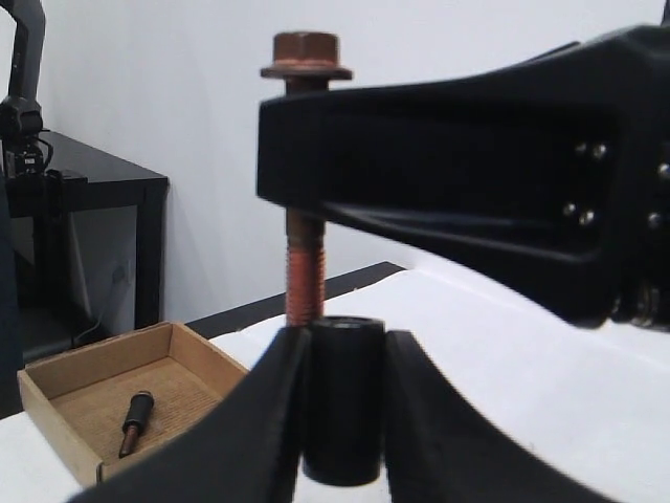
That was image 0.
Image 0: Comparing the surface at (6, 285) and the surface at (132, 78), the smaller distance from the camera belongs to the surface at (6, 285).
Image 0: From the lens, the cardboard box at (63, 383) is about 485 mm away.
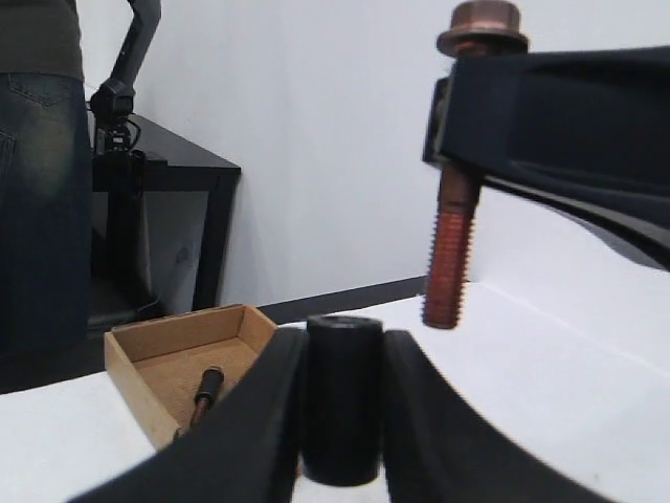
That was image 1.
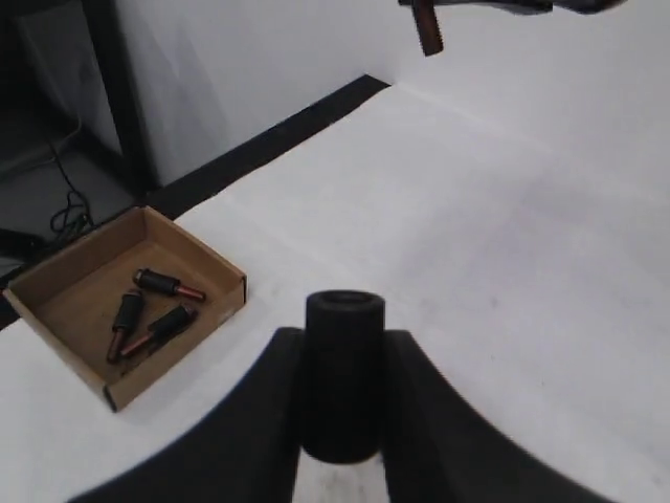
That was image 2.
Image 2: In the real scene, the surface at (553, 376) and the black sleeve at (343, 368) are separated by 436 mm, point to point.
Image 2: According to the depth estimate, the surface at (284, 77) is 1028 mm from the camera.
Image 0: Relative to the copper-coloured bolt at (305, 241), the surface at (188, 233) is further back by 1284 mm.
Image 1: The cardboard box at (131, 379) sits 439 mm from the camera.
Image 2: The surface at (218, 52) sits 1126 mm from the camera.
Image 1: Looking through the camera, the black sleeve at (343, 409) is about 109 mm away.
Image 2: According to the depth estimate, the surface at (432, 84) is 818 mm from the camera.
